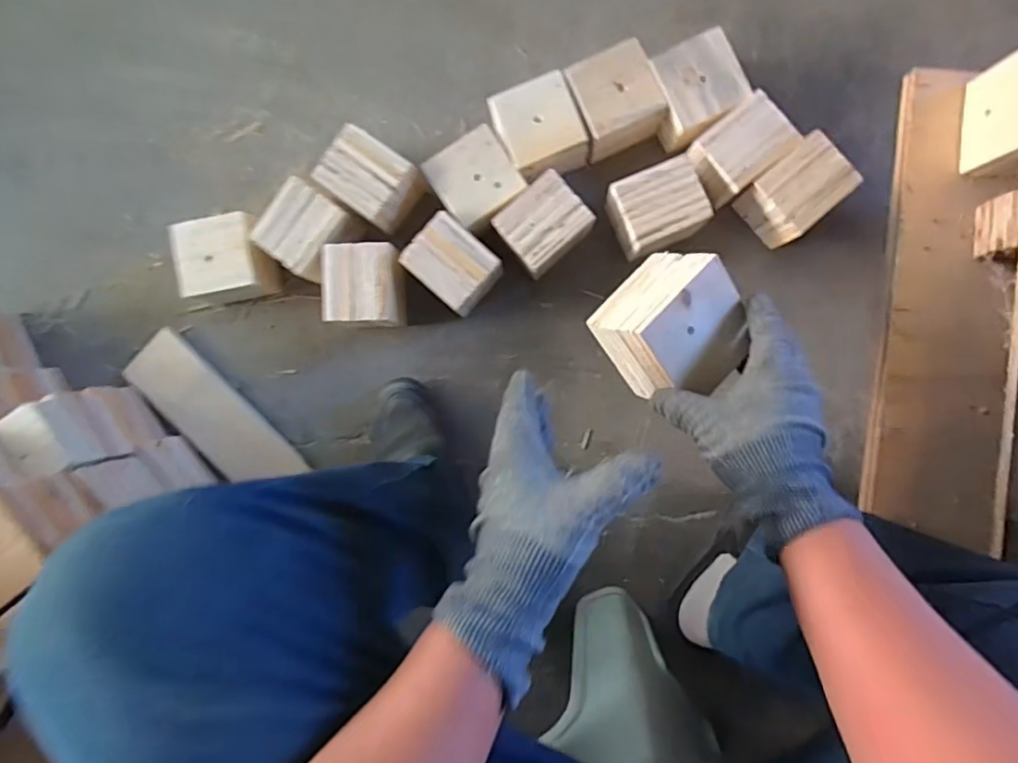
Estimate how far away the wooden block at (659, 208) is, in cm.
73.2
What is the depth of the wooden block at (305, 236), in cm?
76.1
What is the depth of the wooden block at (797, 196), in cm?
72.3
